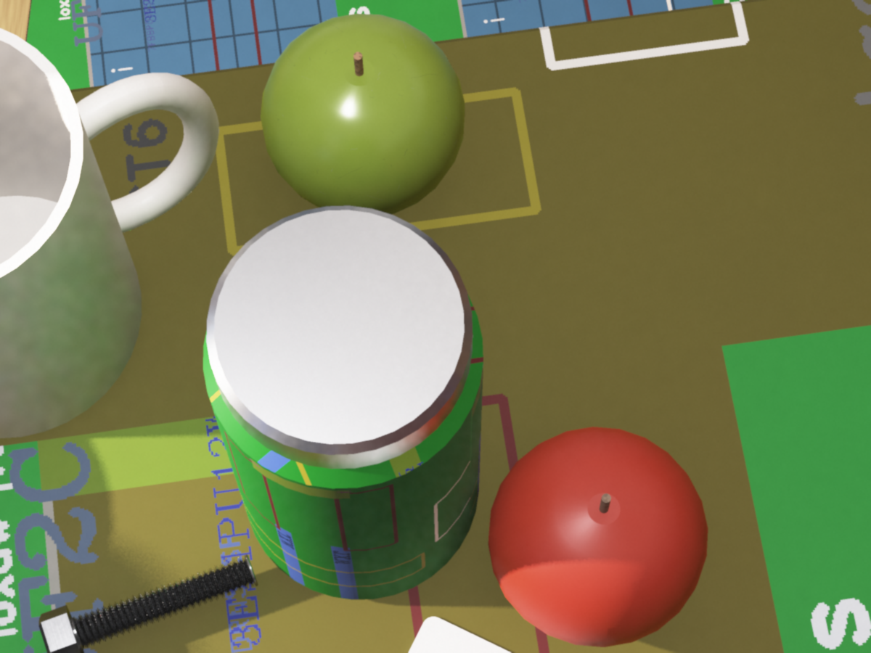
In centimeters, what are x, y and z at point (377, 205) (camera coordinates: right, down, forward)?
(-1.7, -3.5, 64.2)

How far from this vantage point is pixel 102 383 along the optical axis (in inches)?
25.38

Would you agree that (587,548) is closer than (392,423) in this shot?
No

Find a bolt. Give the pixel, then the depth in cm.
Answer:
(144,609), 61.9 cm

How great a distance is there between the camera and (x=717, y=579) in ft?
2.073

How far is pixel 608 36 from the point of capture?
0.694m

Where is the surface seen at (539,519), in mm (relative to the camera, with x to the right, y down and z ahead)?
(28, 52, 585)

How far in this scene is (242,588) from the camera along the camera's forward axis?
0.632m

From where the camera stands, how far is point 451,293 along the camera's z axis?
516 mm

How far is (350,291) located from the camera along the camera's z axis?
0.517 meters

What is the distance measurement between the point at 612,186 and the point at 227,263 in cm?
12.0

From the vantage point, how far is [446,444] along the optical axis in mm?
524

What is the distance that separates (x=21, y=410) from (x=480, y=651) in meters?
0.148

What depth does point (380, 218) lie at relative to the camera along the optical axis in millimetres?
523

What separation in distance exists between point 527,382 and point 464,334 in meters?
0.143

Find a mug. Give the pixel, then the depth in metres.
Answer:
(82, 244), 0.573 metres

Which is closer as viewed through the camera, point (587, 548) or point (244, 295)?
point (244, 295)

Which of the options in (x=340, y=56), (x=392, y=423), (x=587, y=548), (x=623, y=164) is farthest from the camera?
(x=623, y=164)

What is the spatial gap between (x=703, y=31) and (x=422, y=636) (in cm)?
21.4
